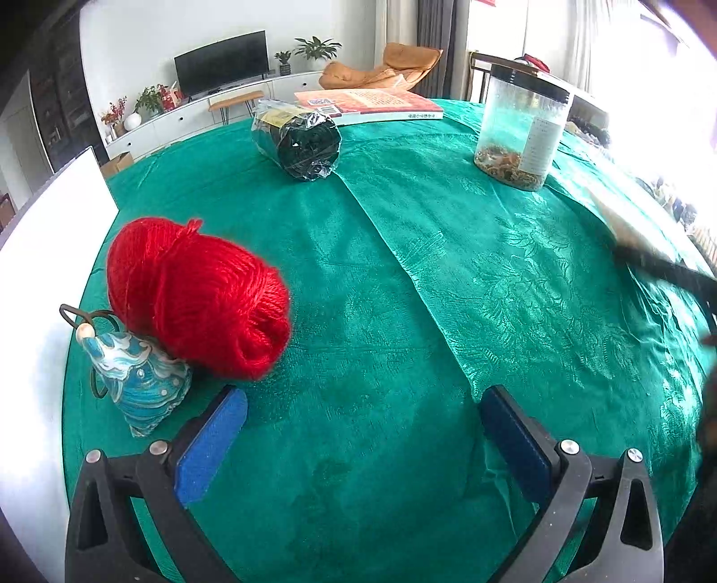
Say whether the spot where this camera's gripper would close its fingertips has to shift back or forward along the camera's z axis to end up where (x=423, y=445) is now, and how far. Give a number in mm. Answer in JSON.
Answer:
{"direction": "back", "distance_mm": 30}

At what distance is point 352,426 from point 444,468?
0.042 metres

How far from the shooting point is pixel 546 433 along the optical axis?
0.069m

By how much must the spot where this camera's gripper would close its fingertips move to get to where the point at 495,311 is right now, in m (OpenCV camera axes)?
(0.072, -0.033, 0.008)

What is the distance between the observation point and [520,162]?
0.662 feet

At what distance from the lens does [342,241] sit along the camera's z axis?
0.559 ft

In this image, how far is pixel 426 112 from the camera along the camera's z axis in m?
0.333

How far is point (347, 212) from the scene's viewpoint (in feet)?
0.617

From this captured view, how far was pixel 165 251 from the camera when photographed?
0.086 metres

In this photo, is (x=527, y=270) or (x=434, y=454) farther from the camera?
(x=527, y=270)

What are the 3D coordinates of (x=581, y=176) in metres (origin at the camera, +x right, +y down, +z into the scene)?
(0.320, -0.193, 0.273)

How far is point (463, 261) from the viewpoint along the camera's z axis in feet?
0.526

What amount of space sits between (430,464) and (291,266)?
127 millimetres

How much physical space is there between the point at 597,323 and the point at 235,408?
0.679 feet

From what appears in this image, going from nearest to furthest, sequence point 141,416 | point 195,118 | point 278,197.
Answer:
point 141,416 → point 278,197 → point 195,118

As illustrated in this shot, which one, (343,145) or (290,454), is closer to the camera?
(290,454)

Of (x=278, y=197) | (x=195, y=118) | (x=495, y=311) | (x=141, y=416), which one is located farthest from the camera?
(x=195, y=118)

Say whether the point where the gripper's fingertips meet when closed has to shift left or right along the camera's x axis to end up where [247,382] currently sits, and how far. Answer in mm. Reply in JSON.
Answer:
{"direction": "left", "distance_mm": 53}

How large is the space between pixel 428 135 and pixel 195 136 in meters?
0.397

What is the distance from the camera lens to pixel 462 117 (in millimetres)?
371

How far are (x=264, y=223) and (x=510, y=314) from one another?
17.2 cm

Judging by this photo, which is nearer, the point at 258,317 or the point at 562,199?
the point at 258,317

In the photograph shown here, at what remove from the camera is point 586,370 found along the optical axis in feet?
0.373

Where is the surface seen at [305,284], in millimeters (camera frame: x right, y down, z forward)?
(-31, -13, 150)

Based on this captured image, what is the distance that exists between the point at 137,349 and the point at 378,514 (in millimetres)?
116

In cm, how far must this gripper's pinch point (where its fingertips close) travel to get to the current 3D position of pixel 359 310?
3.5

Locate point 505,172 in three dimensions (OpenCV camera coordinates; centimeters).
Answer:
(13.9, -13.2, 21.9)
